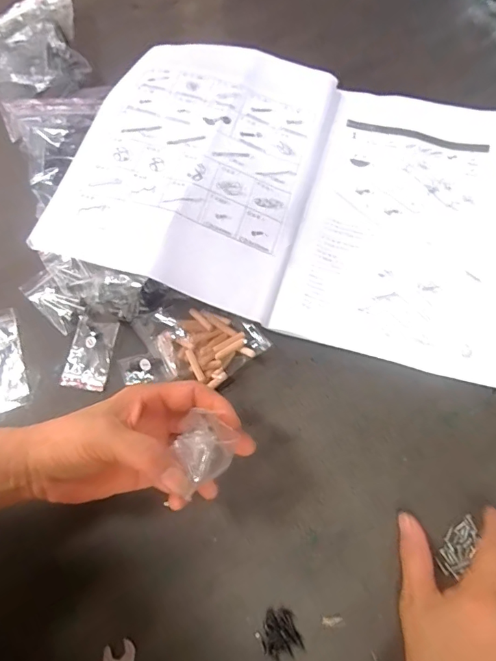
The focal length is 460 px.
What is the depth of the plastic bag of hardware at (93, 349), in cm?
39.4
